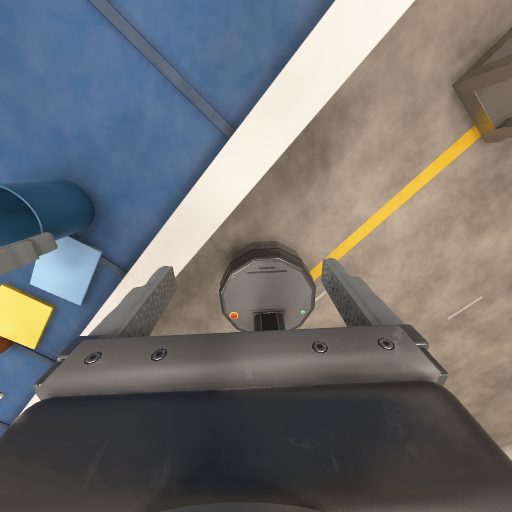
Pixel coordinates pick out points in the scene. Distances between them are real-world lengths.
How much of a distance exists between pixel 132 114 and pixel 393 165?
1240 mm

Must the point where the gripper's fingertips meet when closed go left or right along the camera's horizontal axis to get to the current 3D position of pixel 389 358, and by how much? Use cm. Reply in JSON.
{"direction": "right", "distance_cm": 4.4}

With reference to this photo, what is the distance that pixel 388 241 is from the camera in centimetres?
128.5

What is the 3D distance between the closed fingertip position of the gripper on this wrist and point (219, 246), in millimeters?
1137

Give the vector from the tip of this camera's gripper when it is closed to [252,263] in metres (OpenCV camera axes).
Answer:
(-0.011, 0.023, 0.877)

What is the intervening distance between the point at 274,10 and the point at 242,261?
0.878m

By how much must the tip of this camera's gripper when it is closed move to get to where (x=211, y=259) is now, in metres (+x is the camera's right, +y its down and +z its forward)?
(-0.266, 0.008, 1.148)

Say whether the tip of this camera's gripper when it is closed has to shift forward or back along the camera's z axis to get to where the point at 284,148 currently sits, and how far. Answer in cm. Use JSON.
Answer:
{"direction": "forward", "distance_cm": 10.5}

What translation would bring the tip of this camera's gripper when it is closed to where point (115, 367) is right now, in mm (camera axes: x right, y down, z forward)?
(-36, 20, -99)

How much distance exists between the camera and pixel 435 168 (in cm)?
112.3

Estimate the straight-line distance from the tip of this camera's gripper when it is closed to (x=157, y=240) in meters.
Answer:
0.207

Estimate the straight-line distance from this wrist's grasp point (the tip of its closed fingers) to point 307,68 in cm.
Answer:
24.1

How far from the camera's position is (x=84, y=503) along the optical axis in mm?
37

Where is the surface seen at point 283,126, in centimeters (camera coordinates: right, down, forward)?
(3.3, -15.6, 25.8)

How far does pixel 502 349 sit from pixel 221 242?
90.20 inches

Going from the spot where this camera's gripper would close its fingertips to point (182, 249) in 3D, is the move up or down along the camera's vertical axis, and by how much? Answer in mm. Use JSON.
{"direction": "up", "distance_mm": 23}

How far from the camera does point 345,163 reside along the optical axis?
3.637ft

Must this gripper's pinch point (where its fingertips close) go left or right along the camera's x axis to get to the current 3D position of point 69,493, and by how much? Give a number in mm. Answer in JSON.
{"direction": "left", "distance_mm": 28}

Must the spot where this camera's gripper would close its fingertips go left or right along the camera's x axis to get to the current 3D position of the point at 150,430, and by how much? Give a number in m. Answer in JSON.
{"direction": "left", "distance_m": 0.018}

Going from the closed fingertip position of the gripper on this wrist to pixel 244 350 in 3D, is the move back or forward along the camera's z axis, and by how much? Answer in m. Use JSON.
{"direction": "back", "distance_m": 0.096}
